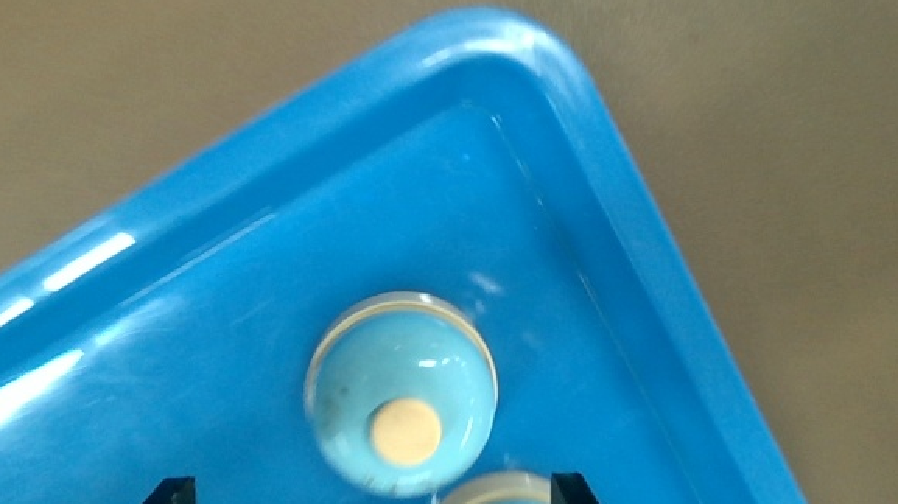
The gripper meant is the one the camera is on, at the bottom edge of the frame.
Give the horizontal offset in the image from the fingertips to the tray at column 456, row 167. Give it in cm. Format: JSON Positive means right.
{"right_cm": 2.6}
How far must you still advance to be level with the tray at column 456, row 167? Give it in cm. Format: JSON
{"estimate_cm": 4.4}
